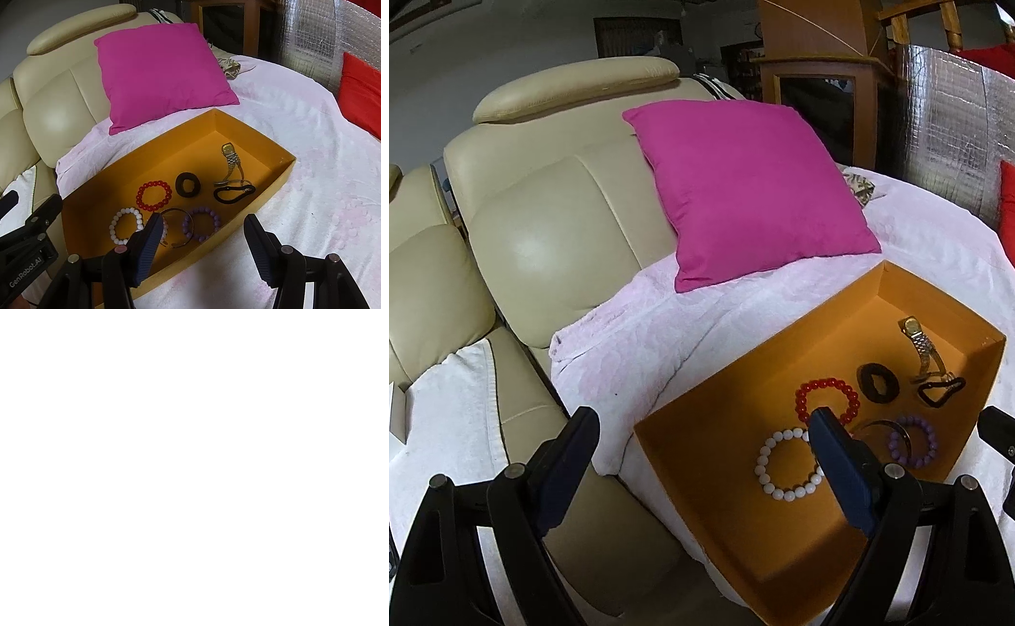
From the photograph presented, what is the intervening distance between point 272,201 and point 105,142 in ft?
1.388

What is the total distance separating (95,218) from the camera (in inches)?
10.38

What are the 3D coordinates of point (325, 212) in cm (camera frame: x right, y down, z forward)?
(23.2, 9.4, 21.1)

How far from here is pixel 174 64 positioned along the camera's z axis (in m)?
0.436

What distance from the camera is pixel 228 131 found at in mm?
344

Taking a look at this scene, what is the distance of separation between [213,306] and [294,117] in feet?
1.648

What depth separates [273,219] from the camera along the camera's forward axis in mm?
224

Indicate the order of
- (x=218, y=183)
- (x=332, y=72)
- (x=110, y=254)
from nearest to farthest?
1. (x=110, y=254)
2. (x=218, y=183)
3. (x=332, y=72)

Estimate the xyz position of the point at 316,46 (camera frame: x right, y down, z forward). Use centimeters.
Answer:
(65.5, -61.8, 59.1)

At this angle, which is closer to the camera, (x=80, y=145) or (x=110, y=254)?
(x=110, y=254)

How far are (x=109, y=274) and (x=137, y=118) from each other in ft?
1.387

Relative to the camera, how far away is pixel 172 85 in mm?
432

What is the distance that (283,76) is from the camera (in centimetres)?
51.9

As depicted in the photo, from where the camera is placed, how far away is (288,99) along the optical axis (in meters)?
0.471

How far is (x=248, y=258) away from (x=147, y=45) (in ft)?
1.844

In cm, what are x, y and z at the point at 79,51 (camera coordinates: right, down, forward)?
(-43.0, -40.7, 46.1)

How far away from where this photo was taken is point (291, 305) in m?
0.033

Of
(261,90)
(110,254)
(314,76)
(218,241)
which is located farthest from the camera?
(314,76)

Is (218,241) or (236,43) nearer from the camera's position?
(218,241)

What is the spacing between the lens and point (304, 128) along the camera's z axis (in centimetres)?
38.5

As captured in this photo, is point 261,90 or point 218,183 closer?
point 218,183

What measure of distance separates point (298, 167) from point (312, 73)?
80.9 cm

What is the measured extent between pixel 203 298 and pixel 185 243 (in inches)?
3.29
